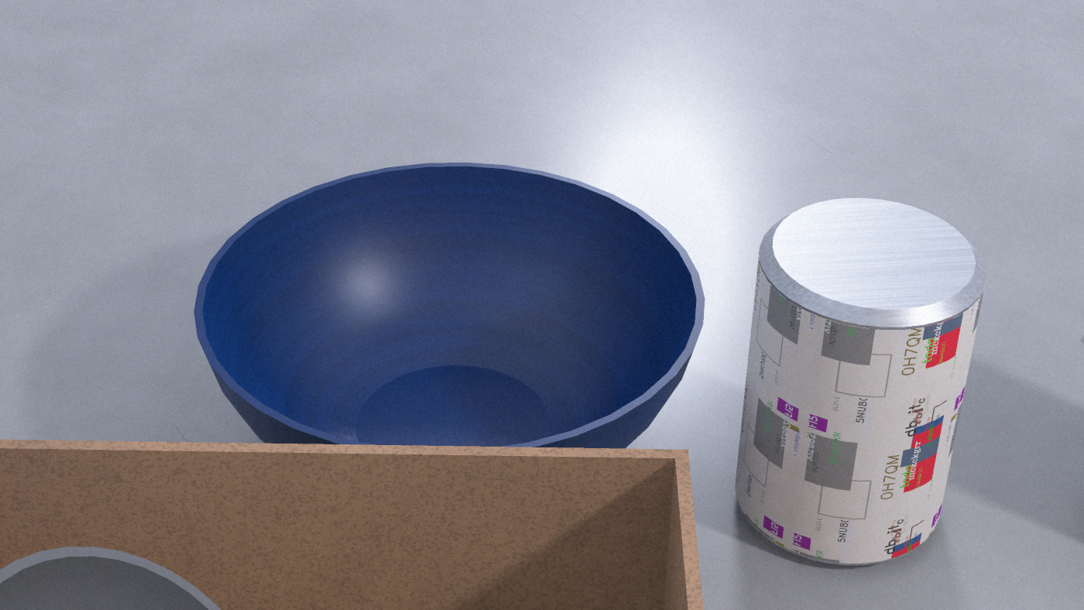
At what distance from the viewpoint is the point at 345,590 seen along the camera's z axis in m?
0.574

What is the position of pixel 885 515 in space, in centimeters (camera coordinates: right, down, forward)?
(11.6, 7.1, 59.2)

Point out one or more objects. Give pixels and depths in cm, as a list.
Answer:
- can (855,378): 55.8 cm

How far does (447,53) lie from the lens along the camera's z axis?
0.921 metres

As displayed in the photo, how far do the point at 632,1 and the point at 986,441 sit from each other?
39.8 centimetres

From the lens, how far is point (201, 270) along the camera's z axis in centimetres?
75.3

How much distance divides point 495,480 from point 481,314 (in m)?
0.168

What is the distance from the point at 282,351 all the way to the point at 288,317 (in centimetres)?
1.5

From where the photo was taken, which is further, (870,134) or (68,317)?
(870,134)

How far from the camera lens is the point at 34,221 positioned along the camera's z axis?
78.3 cm

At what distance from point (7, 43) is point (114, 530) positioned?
0.445 metres

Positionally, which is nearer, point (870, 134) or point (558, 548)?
point (558, 548)

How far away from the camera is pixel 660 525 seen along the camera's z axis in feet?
1.824

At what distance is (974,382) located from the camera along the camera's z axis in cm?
69.6

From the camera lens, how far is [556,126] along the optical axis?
2.819 feet

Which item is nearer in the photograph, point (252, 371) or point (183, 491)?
point (183, 491)

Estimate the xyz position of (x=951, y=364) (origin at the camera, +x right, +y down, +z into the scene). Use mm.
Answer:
(133, 19, 565)

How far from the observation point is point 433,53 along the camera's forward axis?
0.920 m
